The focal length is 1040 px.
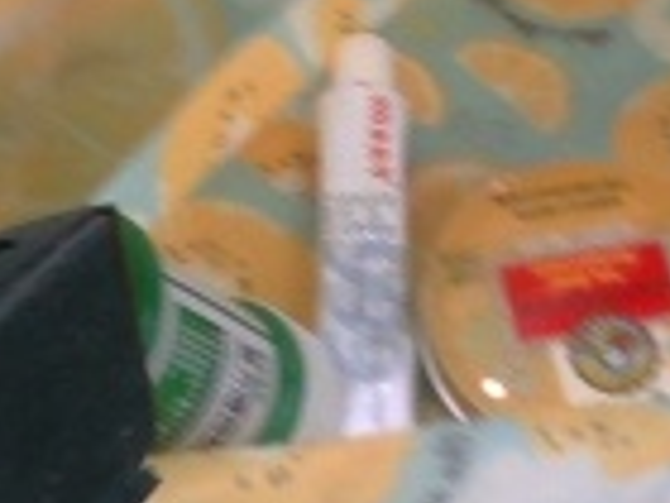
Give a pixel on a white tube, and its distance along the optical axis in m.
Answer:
(361, 237), 0.218 m

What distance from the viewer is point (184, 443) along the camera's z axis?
0.548 feet

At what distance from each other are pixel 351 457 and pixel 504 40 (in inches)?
5.78

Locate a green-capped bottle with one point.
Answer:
(217, 366)

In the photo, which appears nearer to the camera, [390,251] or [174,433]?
[174,433]

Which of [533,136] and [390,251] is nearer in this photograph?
[390,251]

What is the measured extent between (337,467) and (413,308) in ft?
0.192

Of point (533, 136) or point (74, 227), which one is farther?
point (533, 136)

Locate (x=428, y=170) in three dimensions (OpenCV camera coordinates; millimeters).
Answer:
(23, -19, 249)

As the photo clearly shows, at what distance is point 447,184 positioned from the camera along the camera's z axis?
0.247 meters

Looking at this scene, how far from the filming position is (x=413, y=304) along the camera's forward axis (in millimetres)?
211

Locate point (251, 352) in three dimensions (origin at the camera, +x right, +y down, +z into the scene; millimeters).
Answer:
(-13, 17, 180)

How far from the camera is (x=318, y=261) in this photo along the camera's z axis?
234mm

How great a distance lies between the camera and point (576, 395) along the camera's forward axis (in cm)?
19.3

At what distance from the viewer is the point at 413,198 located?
9.61 inches

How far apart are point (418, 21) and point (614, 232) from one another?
89 millimetres

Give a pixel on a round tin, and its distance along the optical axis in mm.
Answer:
[591, 289], 205 mm

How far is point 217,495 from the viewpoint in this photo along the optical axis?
0.156 m

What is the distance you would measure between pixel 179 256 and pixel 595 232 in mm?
90

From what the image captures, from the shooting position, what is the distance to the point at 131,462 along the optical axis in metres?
0.093
